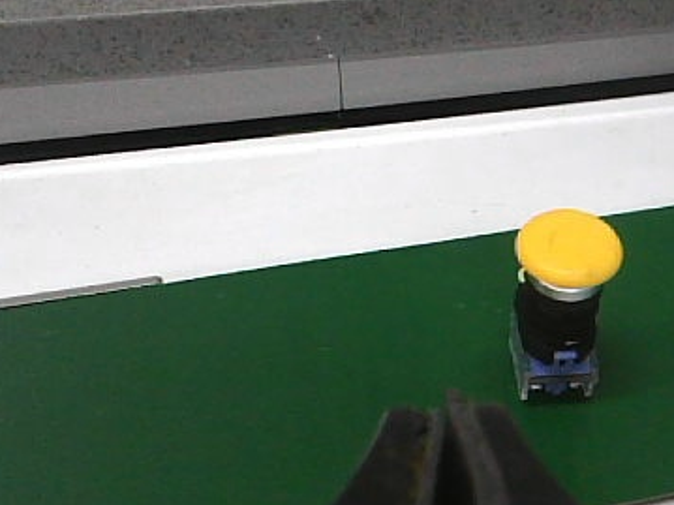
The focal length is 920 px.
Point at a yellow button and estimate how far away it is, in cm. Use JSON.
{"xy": [569, 246], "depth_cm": 31.6}
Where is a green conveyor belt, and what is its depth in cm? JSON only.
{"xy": [164, 434], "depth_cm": 35.5}
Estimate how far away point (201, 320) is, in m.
0.396
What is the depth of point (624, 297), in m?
0.407
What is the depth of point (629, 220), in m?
0.442
